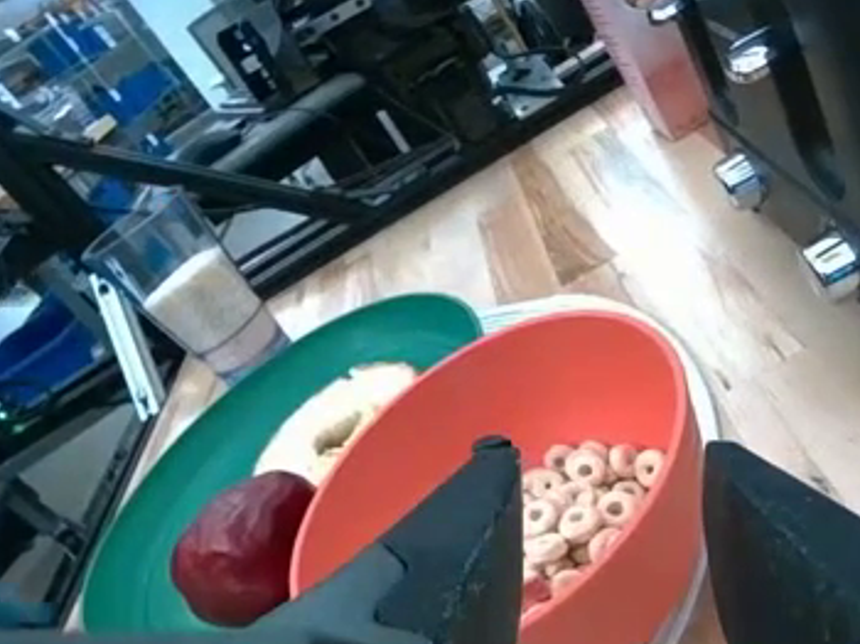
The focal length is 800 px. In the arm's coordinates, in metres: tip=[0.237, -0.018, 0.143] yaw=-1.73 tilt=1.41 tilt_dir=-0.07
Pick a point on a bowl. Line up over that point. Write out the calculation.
Bowl: at (556, 485)
Spot straight below the gripper: below the image
Offset right in the image ≈ -0.064 m
Offset up in the image ≈ 0.143 m
Image right, in the arm's axes = (cos(yaw), sin(yaw)) = (cos(-1.73), sin(-1.73)) = (-0.159, -0.987)
Image up, in the arm's axes = (-sin(yaw), cos(yaw)) = (0.987, -0.159)
Move = offset right × image right + offset up × image up = -0.064 × (-0.159, -0.987) + 0.143 × (0.987, -0.159) = (0.151, 0.040) m
New position = tip + move = (0.237, -0.018) + (0.151, 0.040) = (0.388, 0.022) m
Distance to move = √(0.151² + 0.040²) = 0.156 m
Lined up to begin with (within 0.02 m)? 0.156 ≥ 0.02, so no
